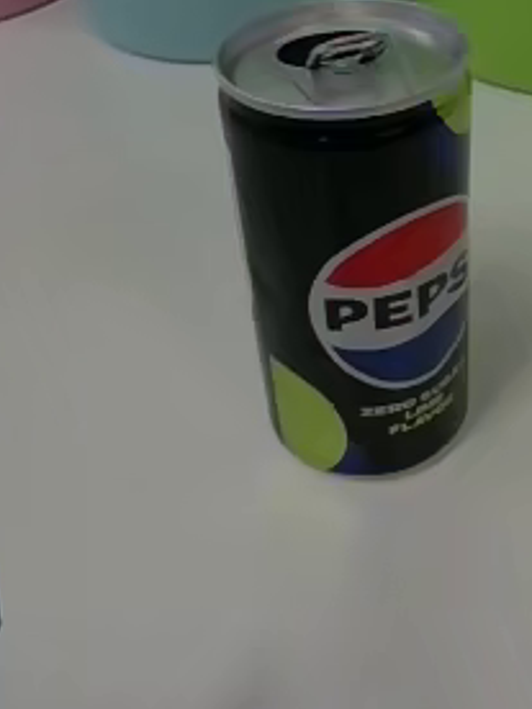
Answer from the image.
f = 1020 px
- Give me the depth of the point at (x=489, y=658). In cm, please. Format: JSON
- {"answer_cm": 21.2}
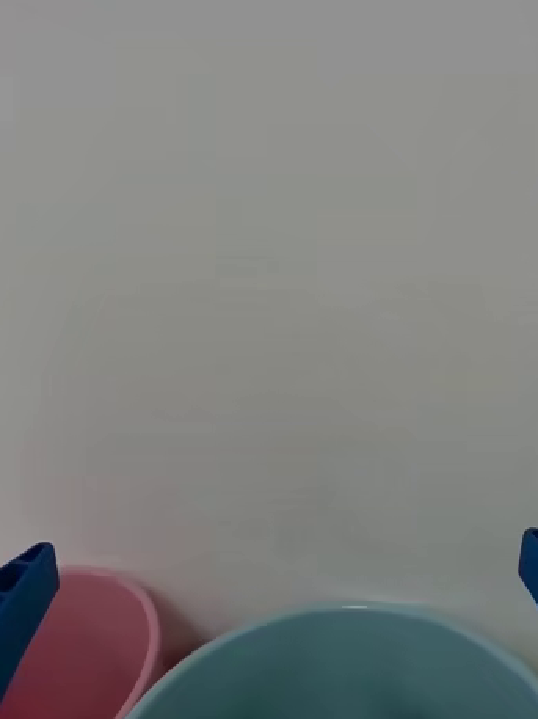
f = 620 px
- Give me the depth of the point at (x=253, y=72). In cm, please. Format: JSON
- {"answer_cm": 22.5}
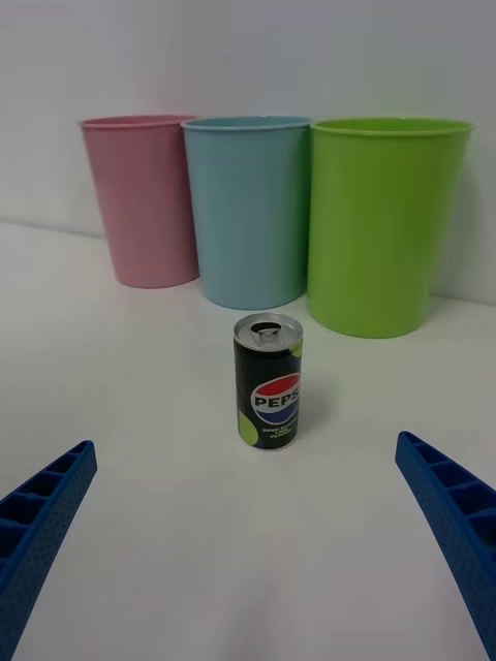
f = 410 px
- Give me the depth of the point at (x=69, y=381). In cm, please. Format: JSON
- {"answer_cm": 42.1}
